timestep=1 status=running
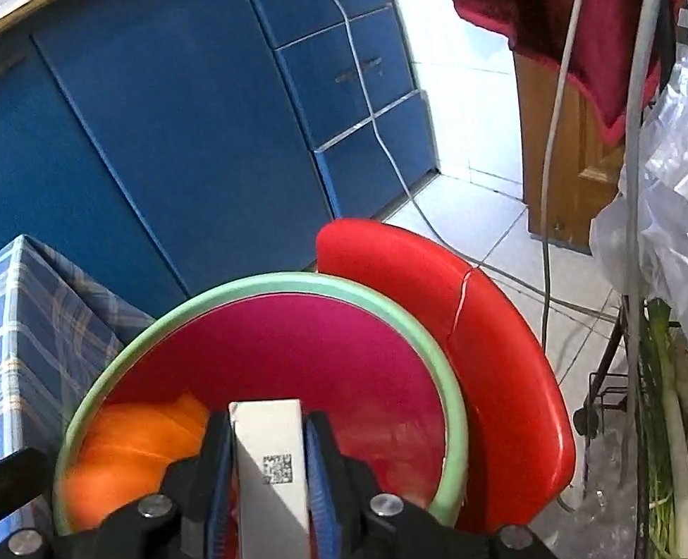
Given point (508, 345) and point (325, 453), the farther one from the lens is point (508, 345).
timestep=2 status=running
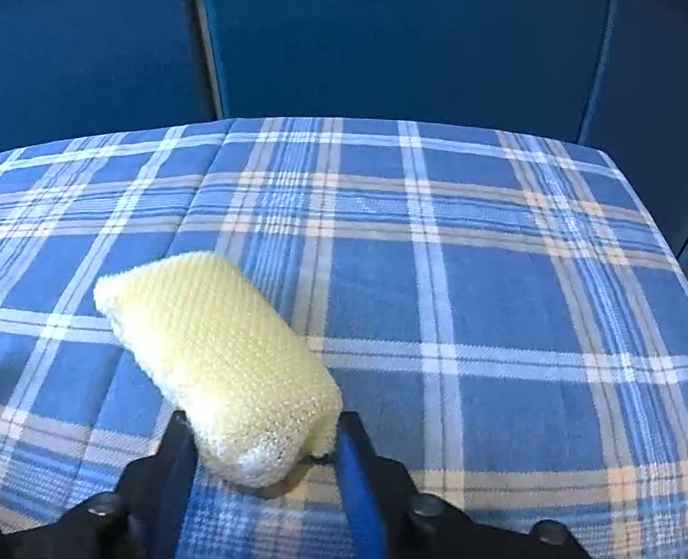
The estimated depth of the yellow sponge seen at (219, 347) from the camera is 0.119 metres.
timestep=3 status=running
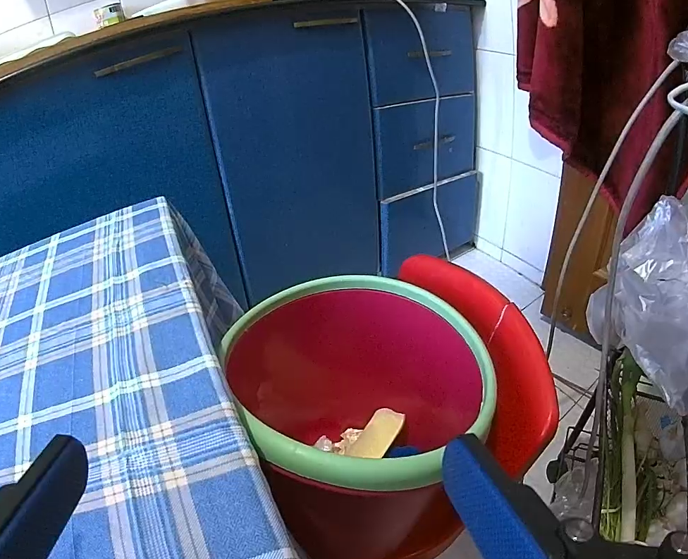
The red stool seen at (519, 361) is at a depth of 0.376 metres.
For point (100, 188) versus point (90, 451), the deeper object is point (100, 188).
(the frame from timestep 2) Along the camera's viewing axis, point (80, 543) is 0.054 metres out.
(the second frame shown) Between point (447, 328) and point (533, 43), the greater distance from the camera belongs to point (533, 43).
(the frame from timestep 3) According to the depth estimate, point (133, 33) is 0.567 metres from the camera.
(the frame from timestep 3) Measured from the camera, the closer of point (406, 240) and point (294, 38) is point (294, 38).
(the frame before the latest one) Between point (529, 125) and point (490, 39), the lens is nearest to point (490, 39).
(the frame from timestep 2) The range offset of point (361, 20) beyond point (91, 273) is 0.210 metres.
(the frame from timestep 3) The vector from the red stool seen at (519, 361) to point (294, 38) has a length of 0.708 metres.
